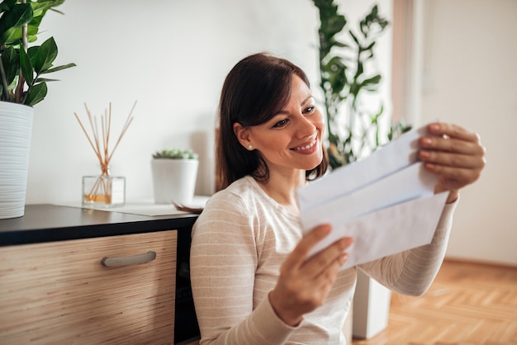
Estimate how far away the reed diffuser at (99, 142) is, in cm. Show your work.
Edges: (109, 102), (114, 206)
Physical span ~ 30.6 cm
Apparent span = sqrt((114 - 109)**2 + (206 - 102)**2) = 104 px
Focal length ~ 500 px
Distance = focal length * physical span / apparent span = 500 * 30.6 / 104 = 147.1 cm
